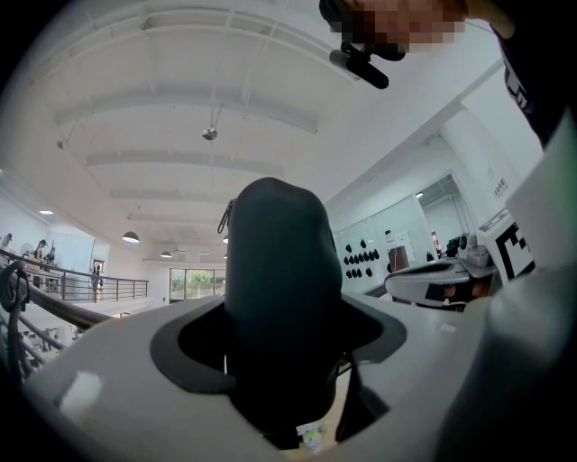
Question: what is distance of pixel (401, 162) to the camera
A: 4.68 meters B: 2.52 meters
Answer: B

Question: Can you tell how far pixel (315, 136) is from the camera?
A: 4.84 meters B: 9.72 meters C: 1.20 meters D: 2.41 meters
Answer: D

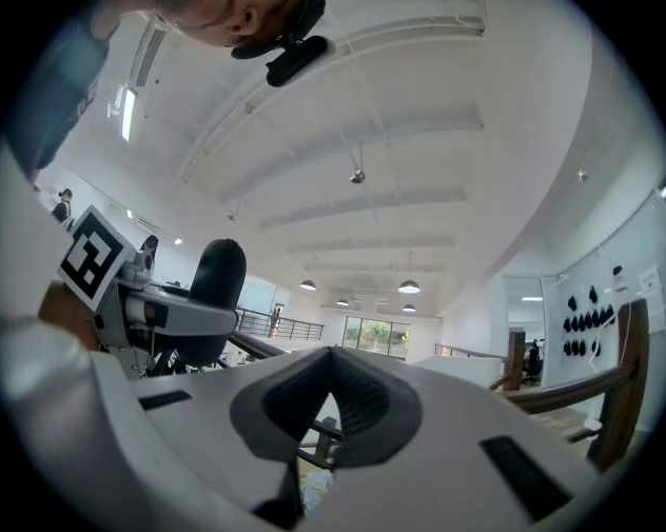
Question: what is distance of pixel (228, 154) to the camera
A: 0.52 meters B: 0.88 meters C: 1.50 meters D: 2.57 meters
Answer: D

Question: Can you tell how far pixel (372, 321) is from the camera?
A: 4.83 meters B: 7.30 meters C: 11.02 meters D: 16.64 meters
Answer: B

